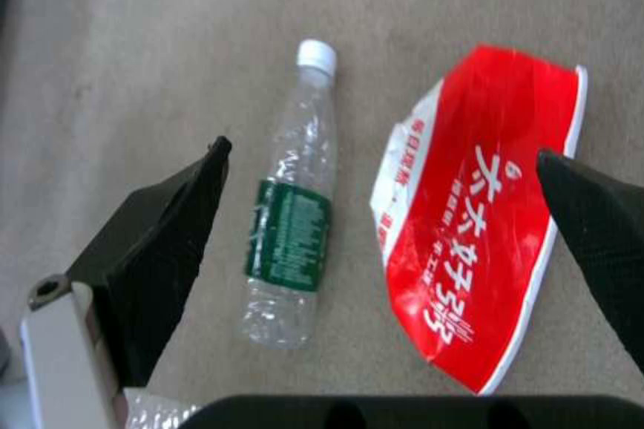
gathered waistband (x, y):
no gathered waistband in this image
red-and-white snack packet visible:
yes
